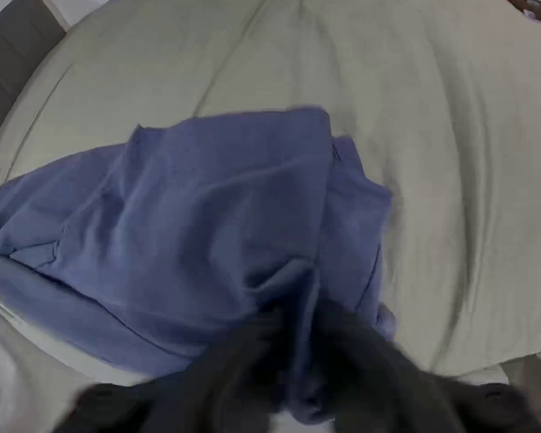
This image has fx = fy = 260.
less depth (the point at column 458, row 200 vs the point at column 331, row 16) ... point at column 458, row 200
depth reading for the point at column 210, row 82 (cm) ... 23.6
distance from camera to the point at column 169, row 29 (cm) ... 32.2
